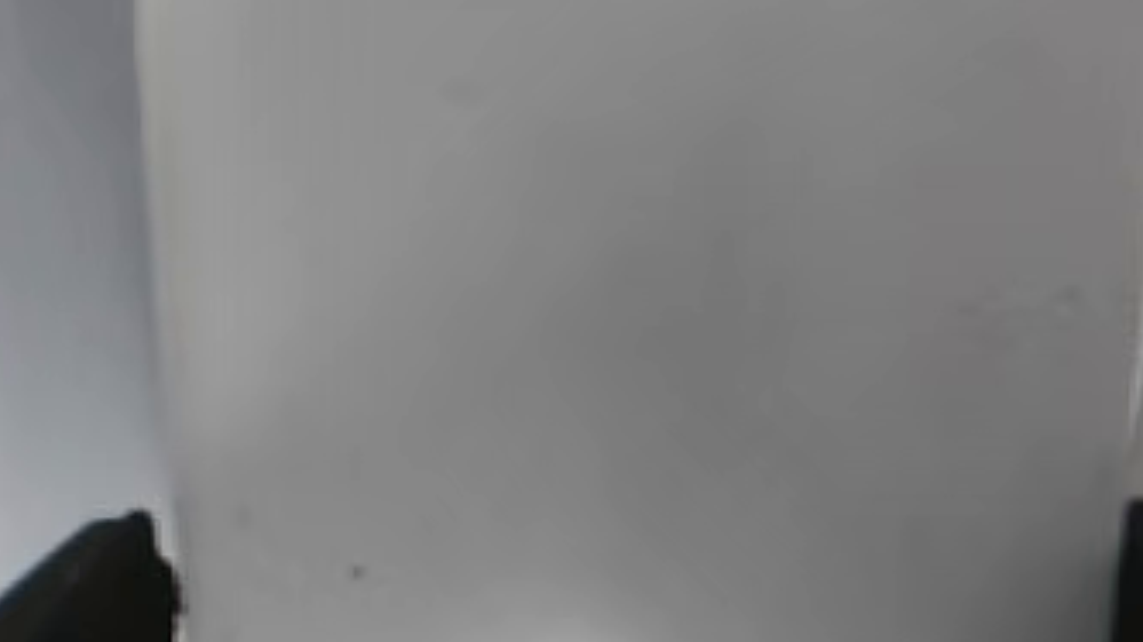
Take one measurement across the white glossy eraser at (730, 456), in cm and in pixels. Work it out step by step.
Real size ≈ 5.8 cm
Edge pixels: (173, 456), (1124, 456)
Size in pixels = 1124 − 173 = 951 px
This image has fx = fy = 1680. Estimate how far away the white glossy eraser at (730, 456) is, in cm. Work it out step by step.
Depth = focal length × real size ÷ size in pixels = 1680 × 5.8 ÷ 951 = 10.2 cm
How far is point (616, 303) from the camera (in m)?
0.100
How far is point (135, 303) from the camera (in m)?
0.141
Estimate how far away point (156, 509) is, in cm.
14.8
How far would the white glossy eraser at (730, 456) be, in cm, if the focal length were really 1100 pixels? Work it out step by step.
Depth = focal length × real size ÷ size in pixels = 1100 × 5.8 ÷ 951 = 6.7 cm
